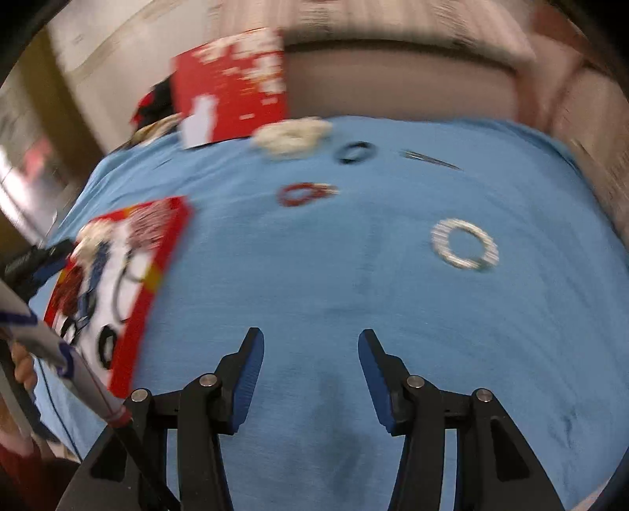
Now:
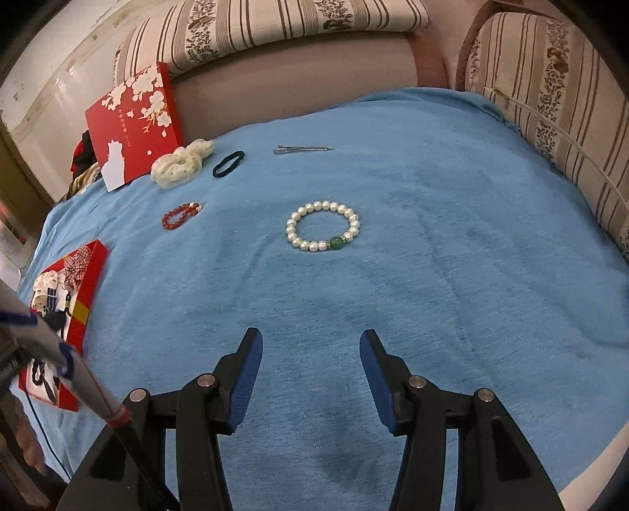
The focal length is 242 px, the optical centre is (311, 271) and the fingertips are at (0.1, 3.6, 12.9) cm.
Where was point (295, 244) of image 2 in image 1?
[441, 256]
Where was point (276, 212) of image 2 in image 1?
[418, 219]
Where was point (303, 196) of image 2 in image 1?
[441, 209]
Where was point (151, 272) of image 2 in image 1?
[261, 248]
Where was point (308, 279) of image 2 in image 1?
[457, 295]
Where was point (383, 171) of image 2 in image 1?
[505, 205]
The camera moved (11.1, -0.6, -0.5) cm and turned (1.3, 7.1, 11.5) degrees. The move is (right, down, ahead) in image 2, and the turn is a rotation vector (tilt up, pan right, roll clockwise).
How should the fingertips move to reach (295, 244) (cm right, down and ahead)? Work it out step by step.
In image 1: (441, 256)
Lens distortion: too large to triangulate
Depth by eye ≈ 22.8 cm
Right of the camera = (x − centre x) × depth ÷ focal length = (295 − 311) × 22.8 ÷ 242 = -1.5 cm
Down from the camera = (y − centre y) × depth ÷ focal length = (244 − 271) × 22.8 ÷ 242 = -2.5 cm
Offset = (right, down, depth) − fingertips = (-1.5, -2.5, 22.8) − (0.1, 3.6, 12.9) = (-1.6, -6.1, 9.9) cm
Is that point where the fingertips would close? no
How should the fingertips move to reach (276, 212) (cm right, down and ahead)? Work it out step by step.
In image 1: (418, 219)
Lens distortion: too large to triangulate
Depth by eye ≈ 25.7 cm
Right of the camera ≈ -3.8 cm
Down from the camera ≈ -6.4 cm
Offset = (right, down, depth) − fingertips = (-3.8, -6.4, 25.7) − (0.1, 3.6, 12.9) = (-3.9, -10.0, 12.8) cm
Is that point where the fingertips would close? no
